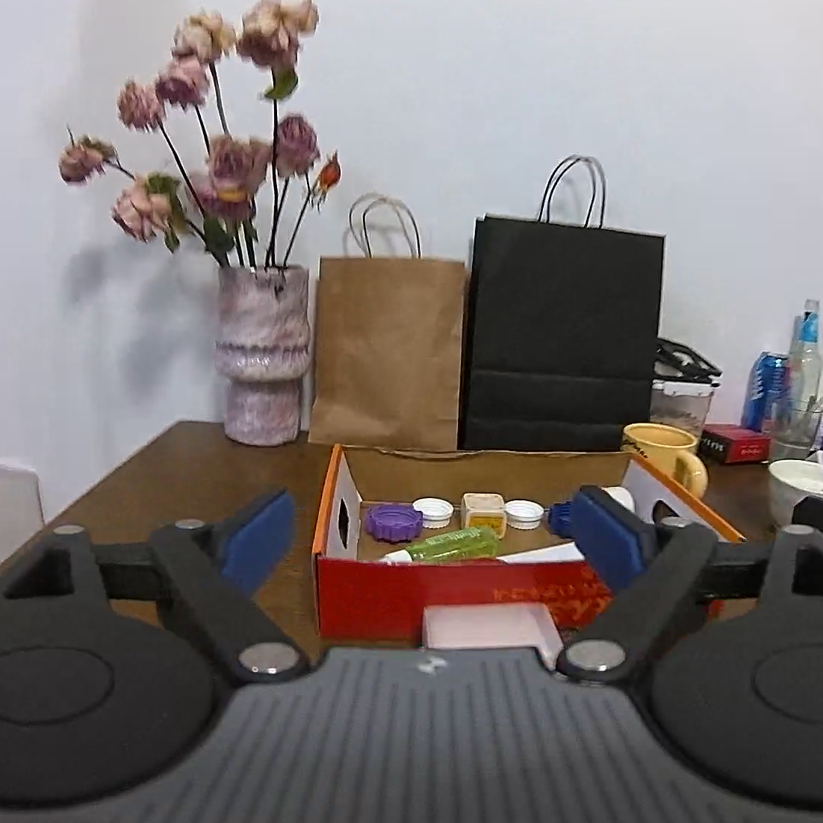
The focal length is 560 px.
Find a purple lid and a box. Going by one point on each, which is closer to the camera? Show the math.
Purple lid: pixel (390, 521), depth ≈ 50.6 cm
Box: pixel (364, 599), depth ≈ 34.6 cm
Compare the depths: 34.6 < 50.6
Closer to the camera: box
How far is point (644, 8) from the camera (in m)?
0.741
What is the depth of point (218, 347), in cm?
71.2
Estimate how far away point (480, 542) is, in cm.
47.4
